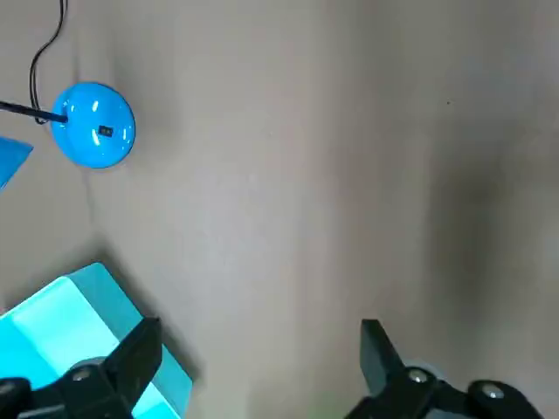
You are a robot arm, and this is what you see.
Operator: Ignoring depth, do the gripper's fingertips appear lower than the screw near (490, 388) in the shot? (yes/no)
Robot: no
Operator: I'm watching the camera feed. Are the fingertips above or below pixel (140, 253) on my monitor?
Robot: below
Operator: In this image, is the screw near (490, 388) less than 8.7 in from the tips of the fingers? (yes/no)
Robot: yes
